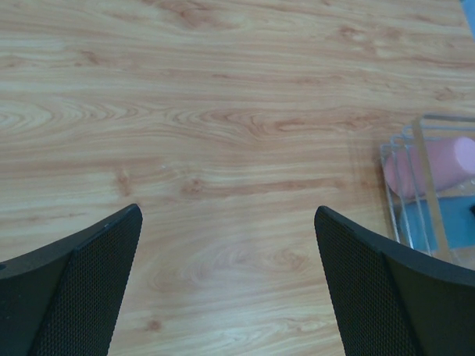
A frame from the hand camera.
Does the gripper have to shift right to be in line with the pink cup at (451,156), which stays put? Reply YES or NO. YES
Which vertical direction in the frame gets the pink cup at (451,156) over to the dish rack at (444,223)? down
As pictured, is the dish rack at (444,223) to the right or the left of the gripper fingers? right
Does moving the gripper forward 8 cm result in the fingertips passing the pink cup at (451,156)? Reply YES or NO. NO
